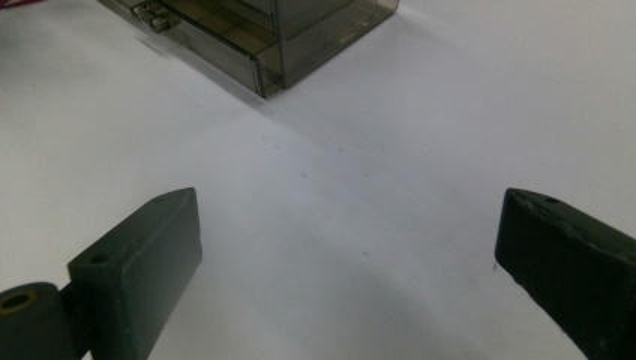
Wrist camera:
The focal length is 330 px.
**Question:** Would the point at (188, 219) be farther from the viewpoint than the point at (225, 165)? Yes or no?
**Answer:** no

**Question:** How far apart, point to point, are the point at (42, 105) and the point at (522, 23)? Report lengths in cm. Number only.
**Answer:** 36.0

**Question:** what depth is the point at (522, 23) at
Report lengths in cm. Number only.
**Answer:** 26.3

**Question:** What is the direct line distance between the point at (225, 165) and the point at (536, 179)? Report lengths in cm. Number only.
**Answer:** 17.2

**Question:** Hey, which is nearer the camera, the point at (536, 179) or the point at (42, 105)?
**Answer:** point at (536, 179)

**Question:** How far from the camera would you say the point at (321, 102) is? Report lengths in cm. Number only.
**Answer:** 21.2

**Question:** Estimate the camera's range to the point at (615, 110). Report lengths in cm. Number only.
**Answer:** 20.7

